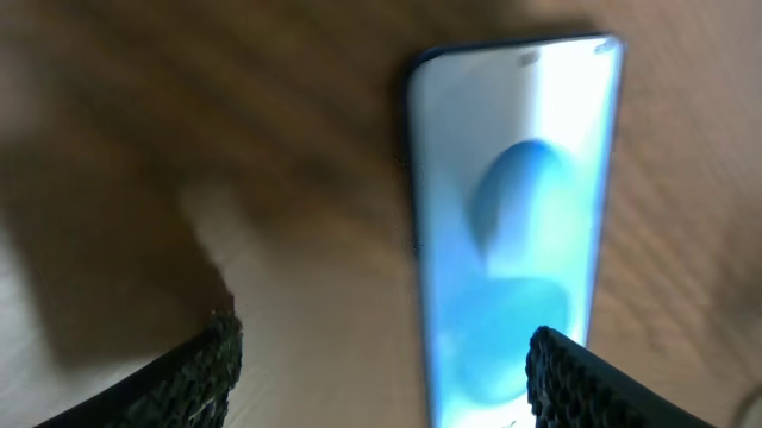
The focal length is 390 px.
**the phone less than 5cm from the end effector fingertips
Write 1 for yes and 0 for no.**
0

